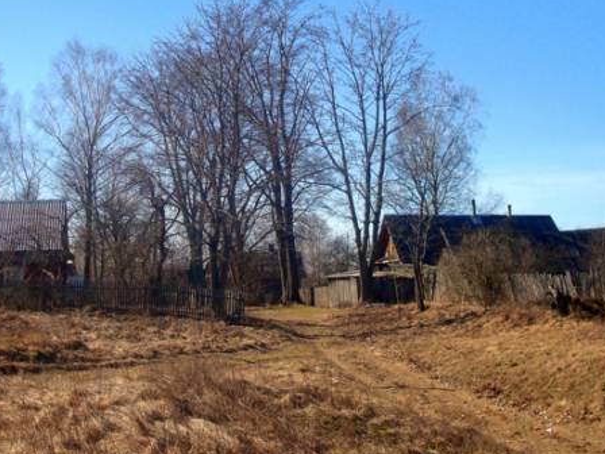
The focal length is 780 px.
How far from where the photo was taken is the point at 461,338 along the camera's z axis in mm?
22789

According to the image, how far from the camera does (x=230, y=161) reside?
3462 cm

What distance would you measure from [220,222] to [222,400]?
83.5 ft

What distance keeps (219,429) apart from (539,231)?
49042 mm

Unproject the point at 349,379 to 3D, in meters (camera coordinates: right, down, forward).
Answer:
(0.93, 3.06, 16.01)

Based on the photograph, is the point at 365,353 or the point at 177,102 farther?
the point at 177,102

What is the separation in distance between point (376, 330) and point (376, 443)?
2169 cm

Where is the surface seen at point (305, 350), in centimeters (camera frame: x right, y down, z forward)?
(9, 362, 2321)

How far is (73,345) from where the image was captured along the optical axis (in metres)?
19.9

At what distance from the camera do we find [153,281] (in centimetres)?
3330

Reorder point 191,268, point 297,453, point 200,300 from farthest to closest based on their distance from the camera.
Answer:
point 191,268 → point 200,300 → point 297,453

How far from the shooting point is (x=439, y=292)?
116 feet

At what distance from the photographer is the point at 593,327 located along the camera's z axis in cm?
1806

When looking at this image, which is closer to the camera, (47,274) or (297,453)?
(297,453)

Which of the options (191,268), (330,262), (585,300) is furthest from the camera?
(330,262)

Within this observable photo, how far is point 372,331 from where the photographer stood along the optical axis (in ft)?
98.4

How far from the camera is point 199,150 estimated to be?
1355 inches

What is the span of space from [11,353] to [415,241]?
22843mm

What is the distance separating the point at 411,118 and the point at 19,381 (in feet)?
99.2

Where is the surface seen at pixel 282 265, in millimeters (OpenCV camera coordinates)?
(-1347, 2601, 53412)

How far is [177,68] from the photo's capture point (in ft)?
112

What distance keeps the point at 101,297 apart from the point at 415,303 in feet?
46.9

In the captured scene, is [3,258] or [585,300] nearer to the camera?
[585,300]
